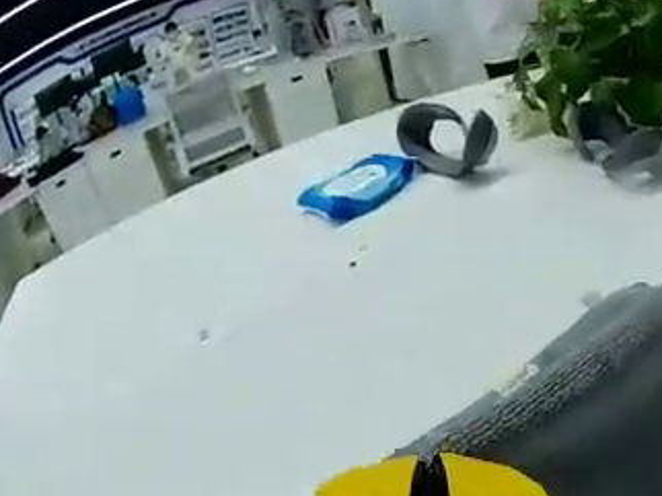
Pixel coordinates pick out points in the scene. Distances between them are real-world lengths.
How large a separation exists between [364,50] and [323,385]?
277.5 cm

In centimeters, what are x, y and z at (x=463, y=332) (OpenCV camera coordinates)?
(12.0, 7.8, 38.2)

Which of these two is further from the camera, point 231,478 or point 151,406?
point 151,406

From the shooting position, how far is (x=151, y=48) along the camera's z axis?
5.065m

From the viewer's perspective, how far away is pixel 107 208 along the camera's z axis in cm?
241.9

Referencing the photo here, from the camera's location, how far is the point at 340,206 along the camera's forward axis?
2.058 feet

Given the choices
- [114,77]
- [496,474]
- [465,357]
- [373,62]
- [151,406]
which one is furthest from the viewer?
[114,77]

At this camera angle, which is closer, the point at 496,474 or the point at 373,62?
the point at 496,474

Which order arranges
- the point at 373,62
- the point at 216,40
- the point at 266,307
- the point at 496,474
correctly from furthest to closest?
the point at 216,40
the point at 373,62
the point at 266,307
the point at 496,474

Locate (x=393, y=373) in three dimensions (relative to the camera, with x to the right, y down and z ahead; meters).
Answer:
(0.052, 0.109, 0.368)

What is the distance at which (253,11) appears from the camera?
222.01 inches

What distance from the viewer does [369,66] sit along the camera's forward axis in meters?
3.916

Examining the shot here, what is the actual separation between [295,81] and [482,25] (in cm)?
150.4

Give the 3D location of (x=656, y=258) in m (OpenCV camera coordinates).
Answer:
(0.346, 0.010, 0.374)

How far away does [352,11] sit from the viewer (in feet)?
10.833

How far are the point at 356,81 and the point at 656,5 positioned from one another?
3.658 m

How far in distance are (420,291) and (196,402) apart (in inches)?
10.31

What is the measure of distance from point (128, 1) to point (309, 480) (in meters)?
6.524

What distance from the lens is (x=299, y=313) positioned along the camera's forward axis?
0.480 metres

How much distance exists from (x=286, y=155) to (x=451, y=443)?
3.079 feet

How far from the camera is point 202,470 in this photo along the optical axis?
335mm

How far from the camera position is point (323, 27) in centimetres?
342.1

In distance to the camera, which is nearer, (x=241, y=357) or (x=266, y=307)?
(x=241, y=357)
